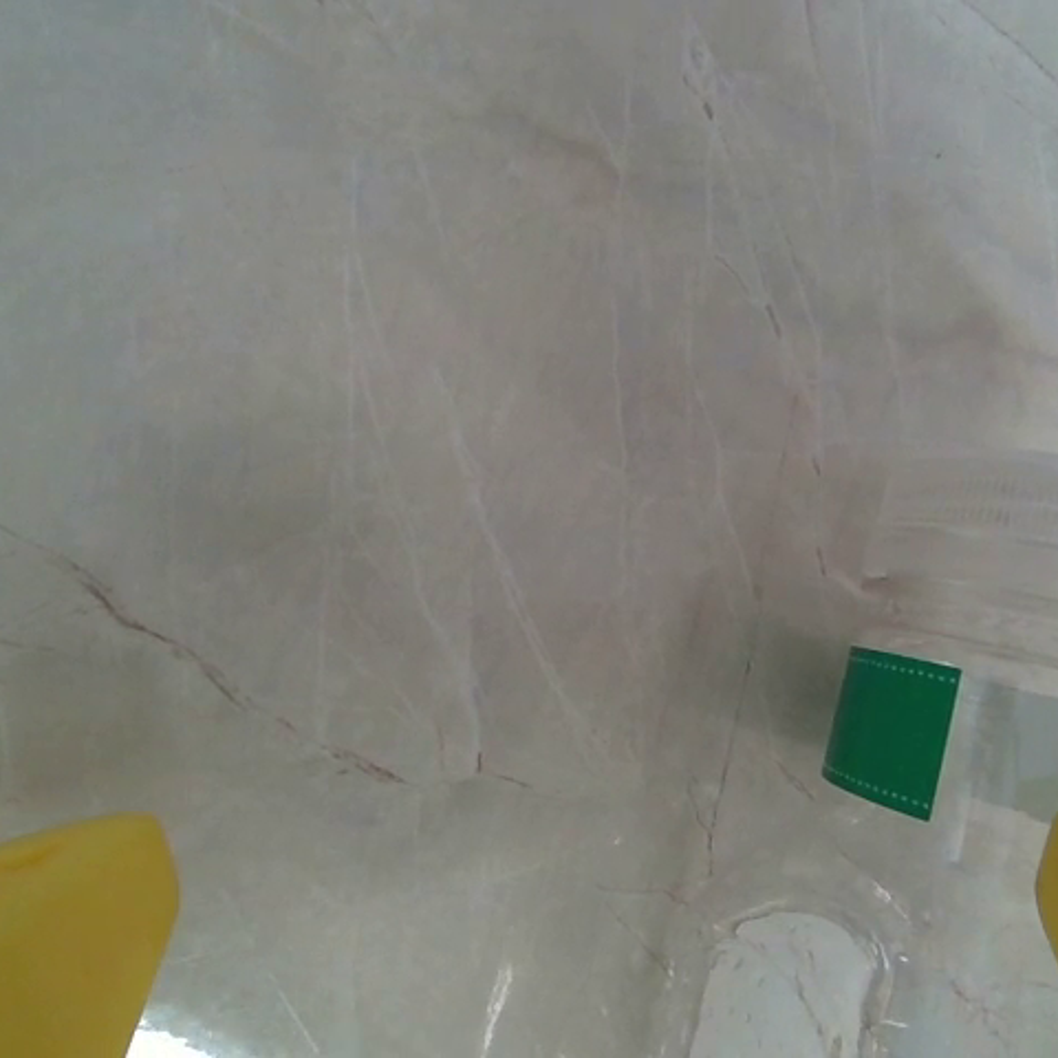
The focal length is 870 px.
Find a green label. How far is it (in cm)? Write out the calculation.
Position in the image: (887, 743)
Edges: (874, 802), (907, 658)
Span in the image = √((907 − 874)² + (802 − 658)²) = 148 px
Physical span ≈ 1.9 cm
Depth = focal length × physical span ÷ span in the image = 870 × 1.9 ÷ 148 = 11.2 cm
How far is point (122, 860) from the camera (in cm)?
8.4
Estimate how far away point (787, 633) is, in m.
0.14
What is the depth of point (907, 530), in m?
0.12
